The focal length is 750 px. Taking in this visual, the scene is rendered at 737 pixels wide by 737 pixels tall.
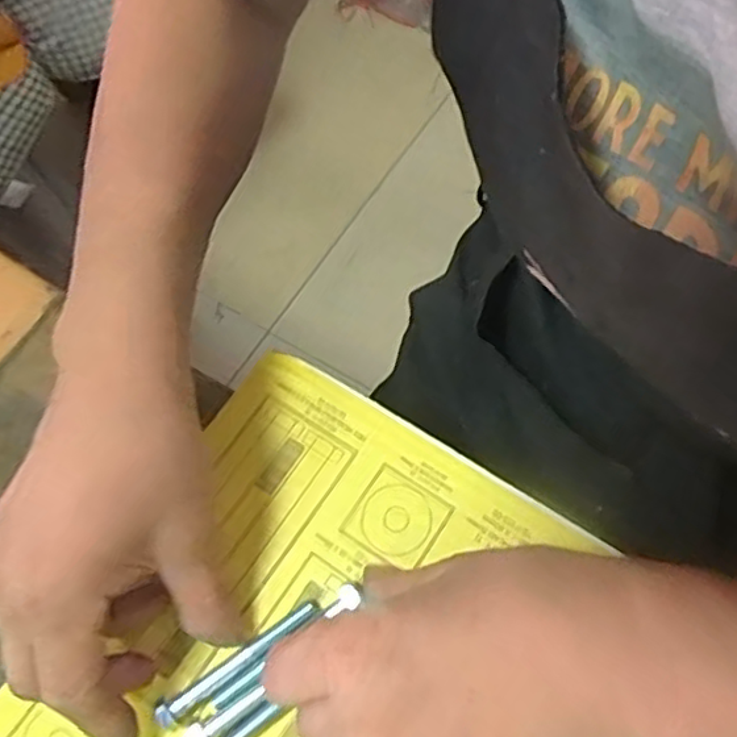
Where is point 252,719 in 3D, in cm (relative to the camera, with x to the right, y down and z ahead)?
(-4.3, 13.4, 29.9)

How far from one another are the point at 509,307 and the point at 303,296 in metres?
0.79

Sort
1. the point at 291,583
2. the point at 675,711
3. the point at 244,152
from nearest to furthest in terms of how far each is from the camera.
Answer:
the point at 675,711
the point at 291,583
the point at 244,152

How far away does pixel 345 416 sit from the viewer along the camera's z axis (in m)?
0.34

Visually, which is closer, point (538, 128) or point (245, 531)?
point (538, 128)

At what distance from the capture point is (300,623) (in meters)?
0.31

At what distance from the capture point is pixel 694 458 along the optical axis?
0.937ft

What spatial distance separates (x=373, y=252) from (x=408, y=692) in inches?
39.49

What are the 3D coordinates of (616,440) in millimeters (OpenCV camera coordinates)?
(106, 31, 311)

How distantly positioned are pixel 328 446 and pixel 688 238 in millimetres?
187

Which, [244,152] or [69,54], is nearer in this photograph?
[244,152]

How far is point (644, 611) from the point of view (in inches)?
8.17

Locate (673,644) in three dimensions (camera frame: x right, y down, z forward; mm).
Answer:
(84, 76, 201)

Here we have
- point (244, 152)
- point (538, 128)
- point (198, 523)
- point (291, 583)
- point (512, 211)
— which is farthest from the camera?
point (244, 152)

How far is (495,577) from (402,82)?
113.2 centimetres

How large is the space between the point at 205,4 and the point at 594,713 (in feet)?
0.99

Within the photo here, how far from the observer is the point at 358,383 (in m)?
1.08

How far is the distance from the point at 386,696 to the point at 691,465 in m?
0.15

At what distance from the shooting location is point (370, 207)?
120.2cm

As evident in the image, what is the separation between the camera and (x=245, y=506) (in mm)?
336

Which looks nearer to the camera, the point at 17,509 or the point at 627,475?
the point at 17,509

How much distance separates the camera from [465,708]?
0.704ft

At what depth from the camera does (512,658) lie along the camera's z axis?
8.34 inches
